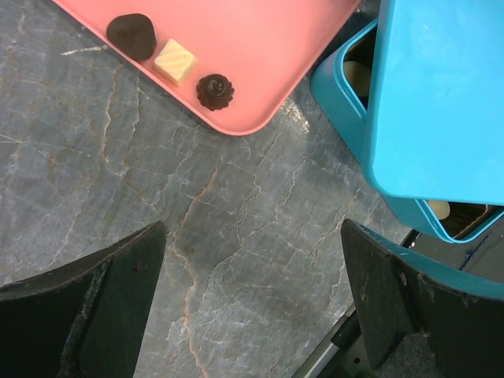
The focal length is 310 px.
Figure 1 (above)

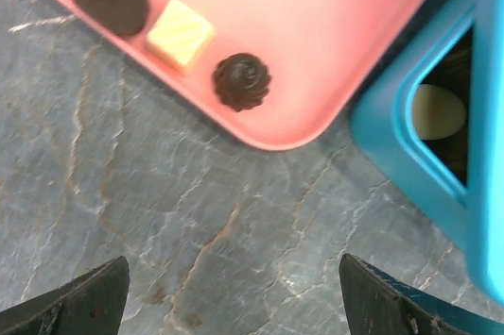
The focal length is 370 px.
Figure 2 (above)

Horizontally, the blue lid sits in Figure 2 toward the right.
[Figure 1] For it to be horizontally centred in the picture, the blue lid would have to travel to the left.
